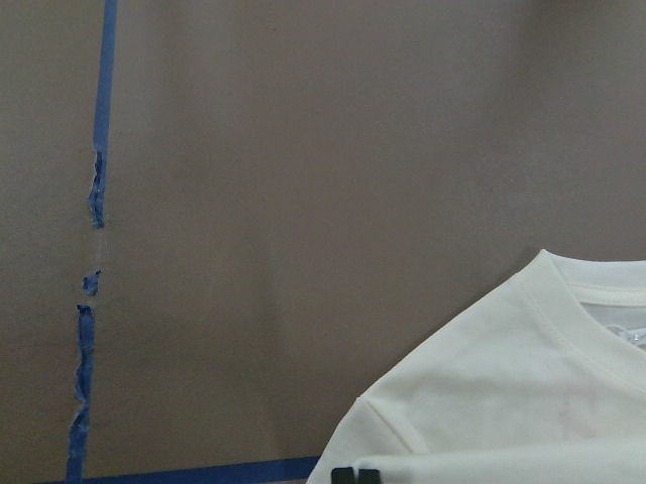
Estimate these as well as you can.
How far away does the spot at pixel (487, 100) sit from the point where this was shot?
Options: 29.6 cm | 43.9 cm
29.6 cm
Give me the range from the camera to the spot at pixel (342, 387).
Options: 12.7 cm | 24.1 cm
24.1 cm
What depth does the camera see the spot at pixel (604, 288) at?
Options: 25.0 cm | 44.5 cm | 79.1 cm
25.0 cm
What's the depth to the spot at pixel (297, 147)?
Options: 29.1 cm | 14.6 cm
29.1 cm
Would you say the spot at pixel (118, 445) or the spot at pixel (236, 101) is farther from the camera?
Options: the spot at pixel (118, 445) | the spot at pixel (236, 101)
the spot at pixel (236, 101)
